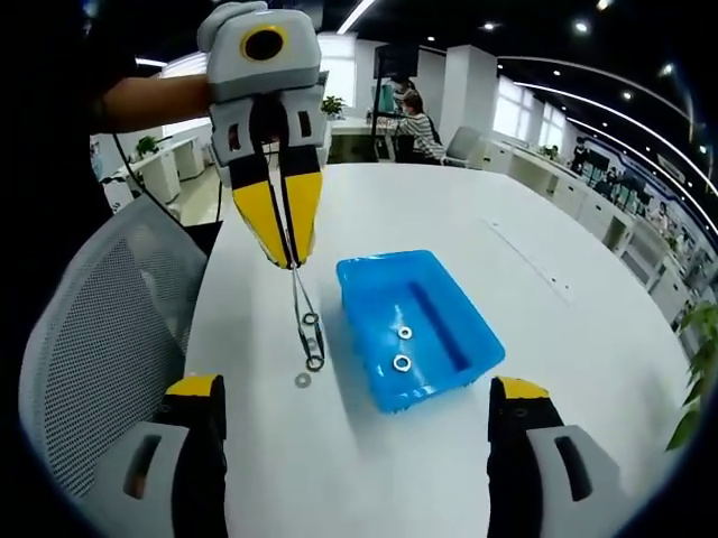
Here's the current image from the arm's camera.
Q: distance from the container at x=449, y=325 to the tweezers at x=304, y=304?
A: Around 17.4 cm, point to point.
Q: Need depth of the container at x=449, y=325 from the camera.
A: Looks like 25.5 cm.
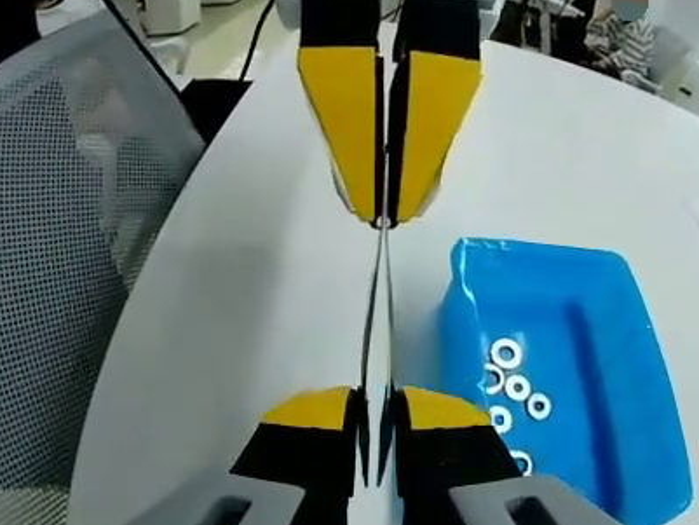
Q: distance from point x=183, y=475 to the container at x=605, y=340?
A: Around 25.4 cm, point to point.
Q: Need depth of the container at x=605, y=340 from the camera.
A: Looks like 19.0 cm.
